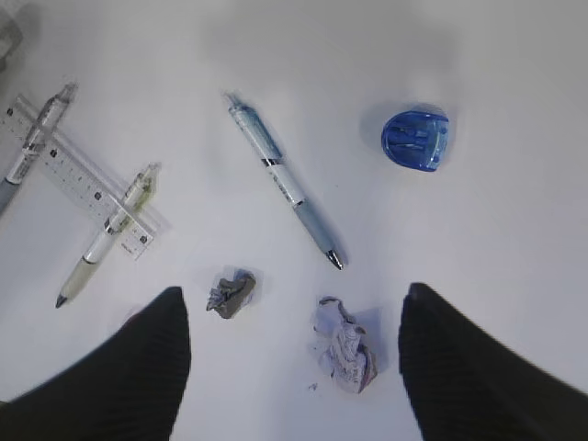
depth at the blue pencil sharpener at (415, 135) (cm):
29
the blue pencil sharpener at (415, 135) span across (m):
0.04
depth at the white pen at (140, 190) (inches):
14
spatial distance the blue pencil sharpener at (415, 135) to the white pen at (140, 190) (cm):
21
